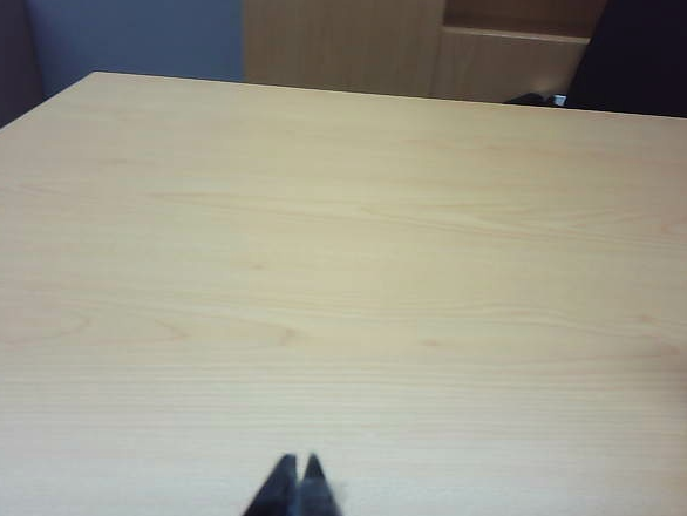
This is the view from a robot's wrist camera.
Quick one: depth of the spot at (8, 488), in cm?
24.2 cm
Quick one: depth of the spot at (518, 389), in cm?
31.9 cm
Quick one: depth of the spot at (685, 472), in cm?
27.6 cm
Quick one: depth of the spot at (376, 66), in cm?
149.2 cm
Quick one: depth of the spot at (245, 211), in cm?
48.7 cm
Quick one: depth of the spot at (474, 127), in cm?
76.0 cm
